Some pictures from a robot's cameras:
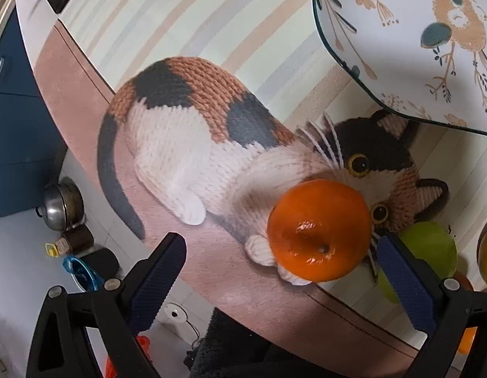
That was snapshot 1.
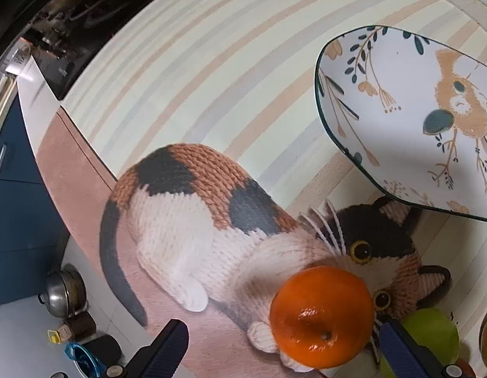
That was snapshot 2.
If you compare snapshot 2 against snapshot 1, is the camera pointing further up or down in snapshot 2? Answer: up
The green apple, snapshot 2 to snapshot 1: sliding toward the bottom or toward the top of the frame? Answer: toward the top
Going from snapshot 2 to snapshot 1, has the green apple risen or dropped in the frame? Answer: risen
